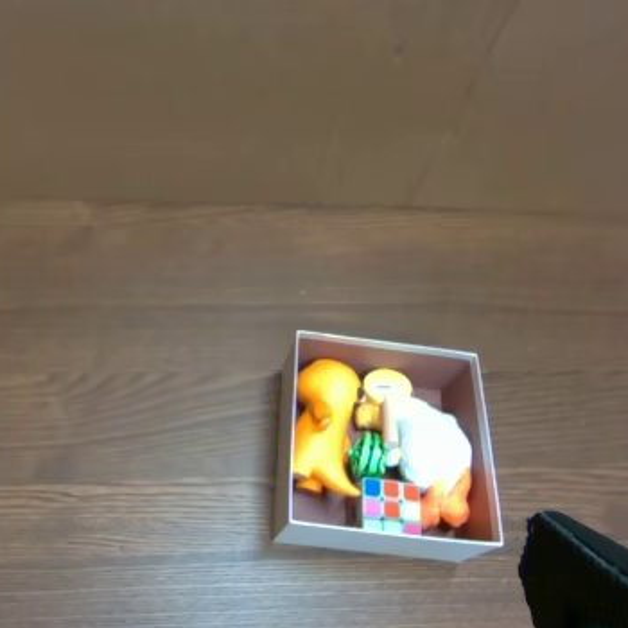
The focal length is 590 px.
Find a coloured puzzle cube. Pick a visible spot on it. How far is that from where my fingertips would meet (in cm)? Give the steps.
Where the fingertips would meet: at (237, 530), depth ~ 9.5 cm
Coloured puzzle cube: at (390, 496), depth ~ 54.9 cm
Ahead = object depth - fingertip depth = 54.9 - 9.5 = 45.4 cm
Right of the fingertips ~ 14.0 cm
Down from the fingertips ~ 12.8 cm
Distance = sqrt(ahead**2 + right**2 + down**2) = sqrt(45.4**2 + 14.0**2 + 12.8**2) = 49.2 cm
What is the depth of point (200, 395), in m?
0.644
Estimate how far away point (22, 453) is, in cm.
58.9
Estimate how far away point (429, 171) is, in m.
0.764
